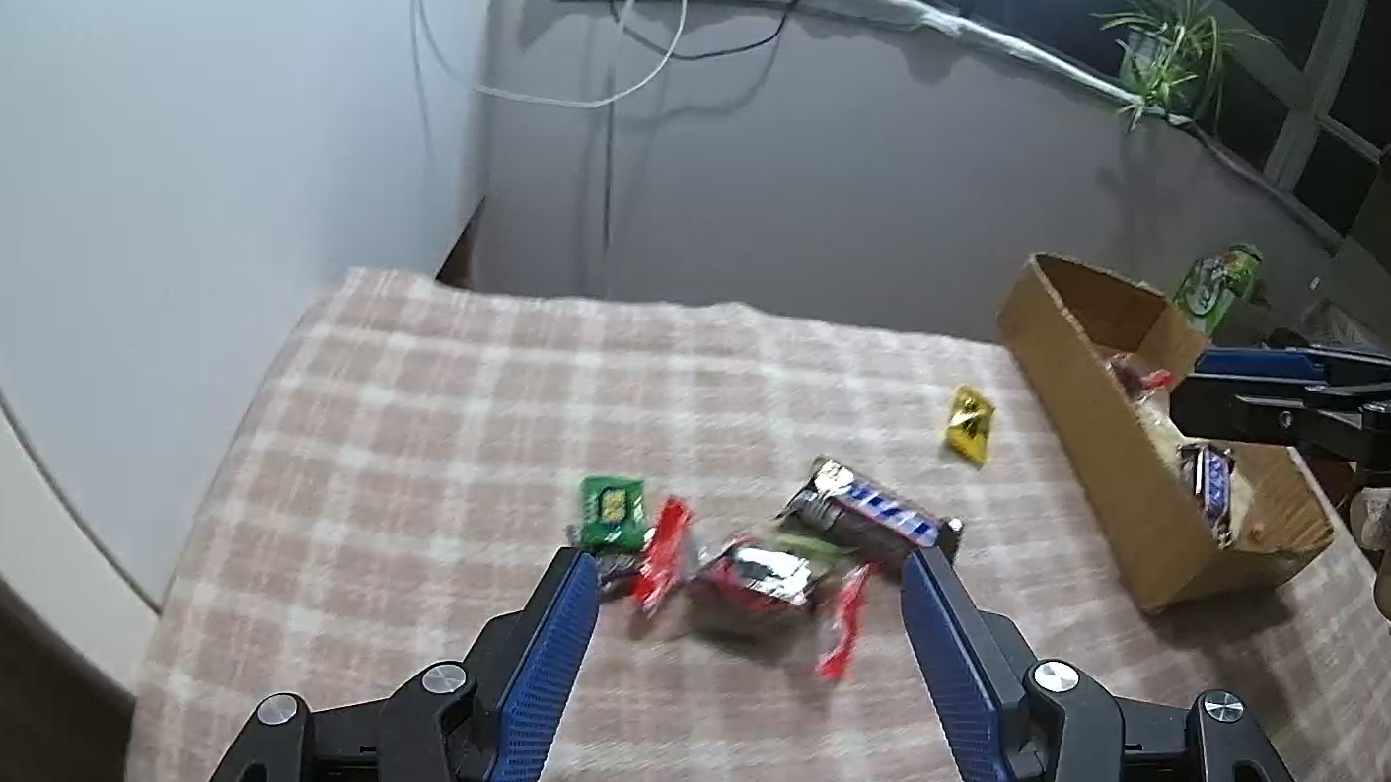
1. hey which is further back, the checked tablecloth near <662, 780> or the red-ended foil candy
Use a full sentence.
In terms of distance to the camera, between the checked tablecloth and the red-ended foil candy the larger belongs to the red-ended foil candy.
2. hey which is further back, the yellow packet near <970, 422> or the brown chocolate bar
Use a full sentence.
In terms of distance to the camera, between the yellow packet near <970, 422> and the brown chocolate bar the larger belongs to the yellow packet.
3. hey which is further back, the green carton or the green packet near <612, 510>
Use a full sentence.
In terms of distance to the camera, between the green carton and the green packet near <612, 510> the larger belongs to the green carton.
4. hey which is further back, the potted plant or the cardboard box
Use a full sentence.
In terms of distance to the camera, between the potted plant and the cardboard box the larger belongs to the potted plant.
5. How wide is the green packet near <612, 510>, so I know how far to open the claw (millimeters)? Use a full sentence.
The span of the green packet near <612, 510> from edge to edge is 24 mm.
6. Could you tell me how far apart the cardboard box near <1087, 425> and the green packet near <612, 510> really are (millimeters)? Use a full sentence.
In the real scene, the cardboard box and the green packet near <612, 510> are separated by 257 mm, point to point.
